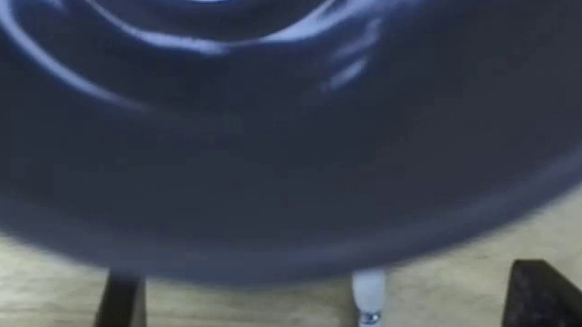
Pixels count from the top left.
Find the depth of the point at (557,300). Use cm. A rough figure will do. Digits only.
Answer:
14
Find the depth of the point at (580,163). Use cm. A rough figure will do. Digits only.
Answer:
5
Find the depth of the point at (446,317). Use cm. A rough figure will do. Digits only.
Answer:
20
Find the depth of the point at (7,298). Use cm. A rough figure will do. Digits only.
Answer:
18
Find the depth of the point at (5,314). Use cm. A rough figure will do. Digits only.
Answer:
18
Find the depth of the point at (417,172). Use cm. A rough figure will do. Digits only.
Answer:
6
